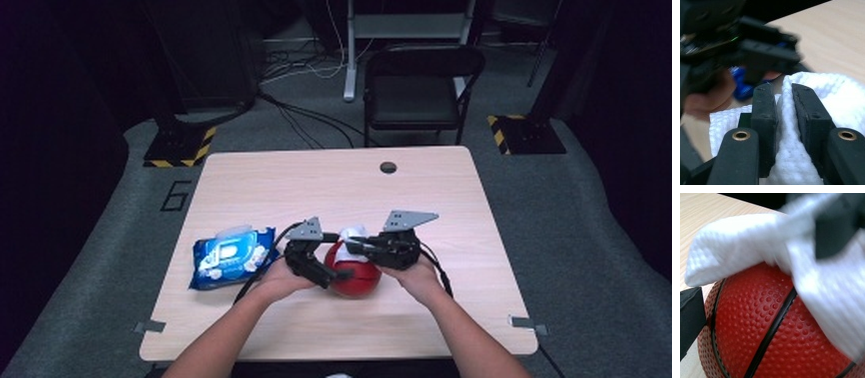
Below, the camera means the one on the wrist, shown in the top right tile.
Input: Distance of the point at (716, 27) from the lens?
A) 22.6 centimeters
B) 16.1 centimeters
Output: B
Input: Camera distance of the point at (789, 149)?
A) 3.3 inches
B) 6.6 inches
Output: A
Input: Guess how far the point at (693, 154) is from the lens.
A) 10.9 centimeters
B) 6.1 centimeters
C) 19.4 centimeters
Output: A
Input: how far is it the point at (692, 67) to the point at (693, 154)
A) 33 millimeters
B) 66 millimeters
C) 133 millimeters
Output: B
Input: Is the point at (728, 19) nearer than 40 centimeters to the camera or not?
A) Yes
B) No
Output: A
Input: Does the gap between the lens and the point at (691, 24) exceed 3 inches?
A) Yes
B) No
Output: A
